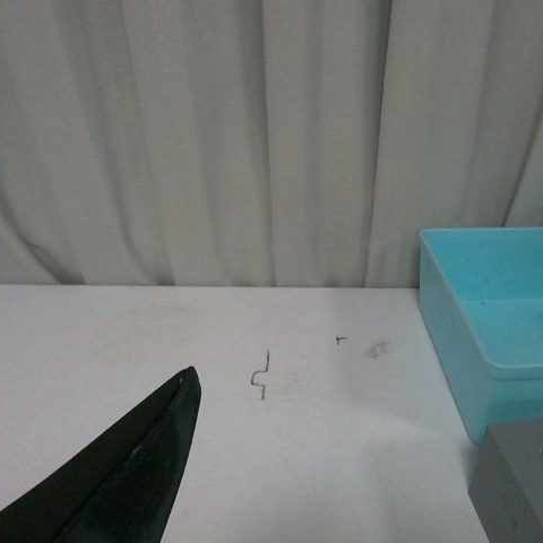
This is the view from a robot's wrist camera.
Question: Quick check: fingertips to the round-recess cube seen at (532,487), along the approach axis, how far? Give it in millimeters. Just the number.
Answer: 94

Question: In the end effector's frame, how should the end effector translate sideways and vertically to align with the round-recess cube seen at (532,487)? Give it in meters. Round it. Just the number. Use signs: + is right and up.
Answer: (+0.11, -0.18)

